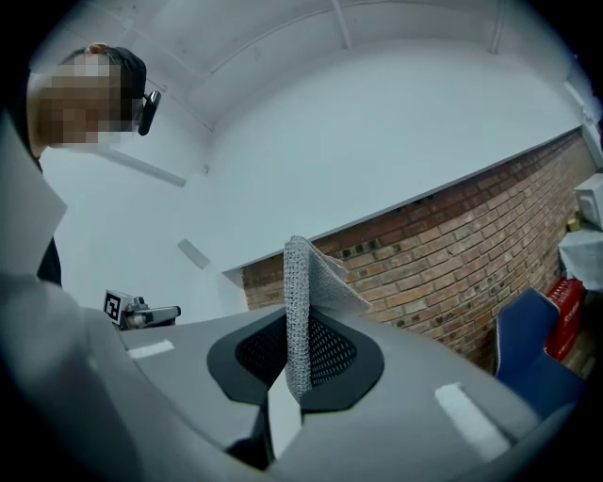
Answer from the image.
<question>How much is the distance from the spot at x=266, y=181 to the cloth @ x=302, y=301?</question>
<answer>Approximately 32.0 inches.</answer>
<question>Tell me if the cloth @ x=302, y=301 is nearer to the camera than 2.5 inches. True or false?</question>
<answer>False.</answer>
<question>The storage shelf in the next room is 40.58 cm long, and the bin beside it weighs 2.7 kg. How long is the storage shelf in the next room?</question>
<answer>The storage shelf is 40.58 cm long.</answer>
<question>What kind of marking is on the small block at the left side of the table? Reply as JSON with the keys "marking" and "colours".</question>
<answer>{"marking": "square code-like marker", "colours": ["black", "white"]}</answer>
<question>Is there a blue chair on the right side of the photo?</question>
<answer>Yes, there is.</answer>
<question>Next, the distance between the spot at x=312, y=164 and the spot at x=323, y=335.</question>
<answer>Approximately 29.1 inches.</answer>
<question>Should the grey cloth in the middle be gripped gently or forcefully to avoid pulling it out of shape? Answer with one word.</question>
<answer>Gently</answer>
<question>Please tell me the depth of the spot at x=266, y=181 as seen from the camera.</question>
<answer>Approximately 30.7 inches.</answer>
